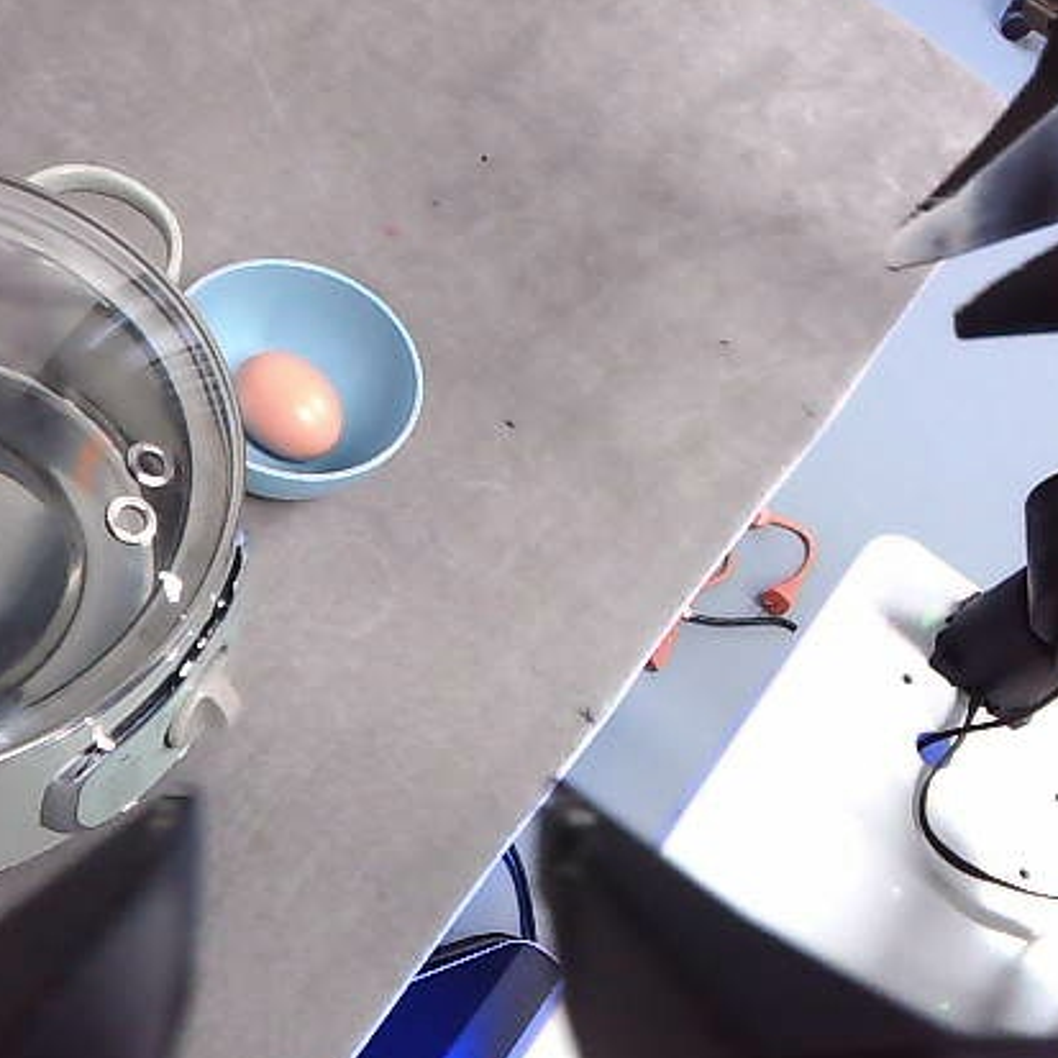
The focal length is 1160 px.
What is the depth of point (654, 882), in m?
0.103
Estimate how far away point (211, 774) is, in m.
0.486
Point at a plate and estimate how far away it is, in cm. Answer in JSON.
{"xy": [388, 352], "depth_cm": 54.7}
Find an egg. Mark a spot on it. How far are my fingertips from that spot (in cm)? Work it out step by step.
Where the fingertips would meet: at (369, 820), depth ≈ 13.3 cm
Egg: at (288, 403), depth ≈ 52.5 cm
Ahead = object depth - fingertip depth = 52.5 - 13.3 = 39.2 cm
Right of the fingertips ≈ -3.7 cm
Down from the fingertips ≈ -10.9 cm
Distance = √(ahead² + right² + down²) = √(39.2² + (-3.7)² + (-10.9)²) = 40.9 cm
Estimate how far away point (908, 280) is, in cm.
71.3
